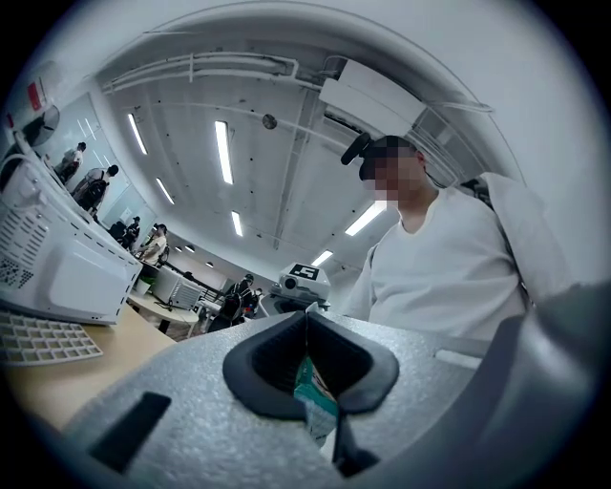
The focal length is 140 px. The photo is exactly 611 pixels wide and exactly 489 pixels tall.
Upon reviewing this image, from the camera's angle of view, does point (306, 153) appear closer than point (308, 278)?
No

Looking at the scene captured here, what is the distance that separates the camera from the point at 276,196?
3568 millimetres

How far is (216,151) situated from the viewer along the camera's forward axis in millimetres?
2826

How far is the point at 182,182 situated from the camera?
412.2 cm

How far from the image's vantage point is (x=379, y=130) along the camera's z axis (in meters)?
1.256

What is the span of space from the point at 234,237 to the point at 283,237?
7.688 ft

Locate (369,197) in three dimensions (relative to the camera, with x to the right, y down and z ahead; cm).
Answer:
(129.2, -88.0, 271.1)

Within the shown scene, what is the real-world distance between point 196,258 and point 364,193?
6.771 meters

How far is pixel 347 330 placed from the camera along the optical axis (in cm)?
7.3

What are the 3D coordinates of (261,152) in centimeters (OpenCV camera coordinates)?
(-93.4, -185.0, 267.4)

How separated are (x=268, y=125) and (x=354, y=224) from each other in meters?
2.067

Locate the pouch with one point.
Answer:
(314,387)

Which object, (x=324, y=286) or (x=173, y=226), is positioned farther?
(x=173, y=226)

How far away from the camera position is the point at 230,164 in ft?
7.224

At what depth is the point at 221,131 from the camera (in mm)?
1649

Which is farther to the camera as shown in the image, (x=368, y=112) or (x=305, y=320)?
(x=368, y=112)

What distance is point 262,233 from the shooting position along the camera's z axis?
17.070ft

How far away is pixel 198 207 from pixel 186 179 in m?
1.452
